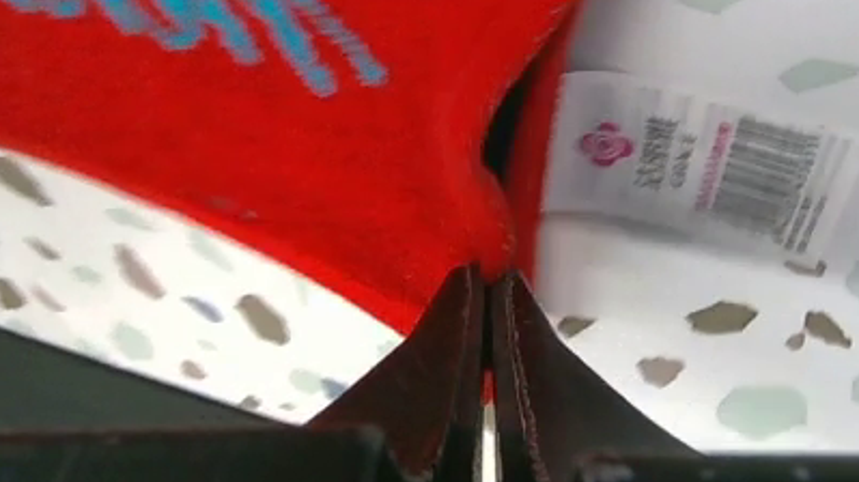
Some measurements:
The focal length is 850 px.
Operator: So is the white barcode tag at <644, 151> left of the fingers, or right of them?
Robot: right
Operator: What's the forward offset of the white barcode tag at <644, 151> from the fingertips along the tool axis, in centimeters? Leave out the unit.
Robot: 1.6
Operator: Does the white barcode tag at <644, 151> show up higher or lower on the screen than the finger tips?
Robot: higher
